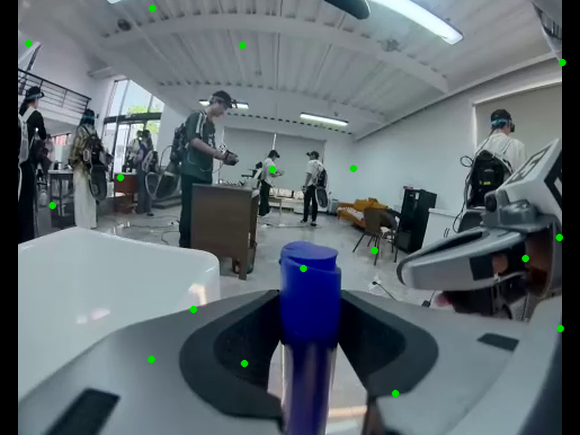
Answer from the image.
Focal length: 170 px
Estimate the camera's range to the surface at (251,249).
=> approximately 5.0 ft
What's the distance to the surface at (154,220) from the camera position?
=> approximately 9.1 ft
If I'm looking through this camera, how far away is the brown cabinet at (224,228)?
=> approximately 4.3 ft
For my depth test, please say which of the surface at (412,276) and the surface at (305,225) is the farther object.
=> the surface at (305,225)
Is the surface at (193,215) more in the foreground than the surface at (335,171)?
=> yes
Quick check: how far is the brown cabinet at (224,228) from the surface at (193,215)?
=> approximately 0.9 ft
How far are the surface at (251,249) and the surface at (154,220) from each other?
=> approximately 8.3 ft
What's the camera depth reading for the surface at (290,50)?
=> approximately 6.5 ft
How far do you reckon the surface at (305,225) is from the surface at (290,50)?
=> approximately 11.1 ft
